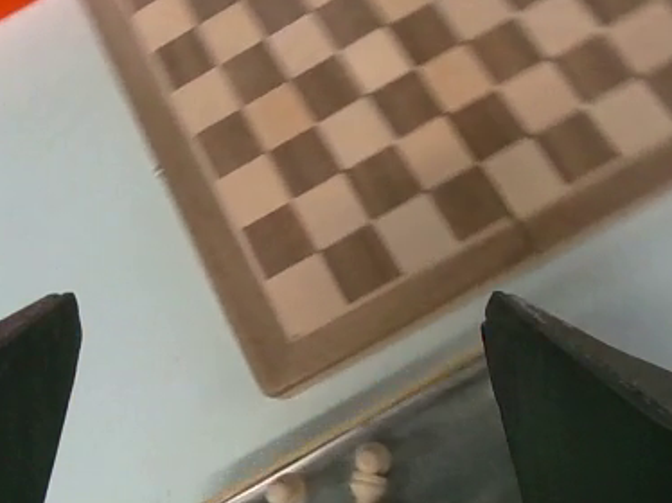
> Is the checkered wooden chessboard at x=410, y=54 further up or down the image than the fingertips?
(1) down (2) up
2
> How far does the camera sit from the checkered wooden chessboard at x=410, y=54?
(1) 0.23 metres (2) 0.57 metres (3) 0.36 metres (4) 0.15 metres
3
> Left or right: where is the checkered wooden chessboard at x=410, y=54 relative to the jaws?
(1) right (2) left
1
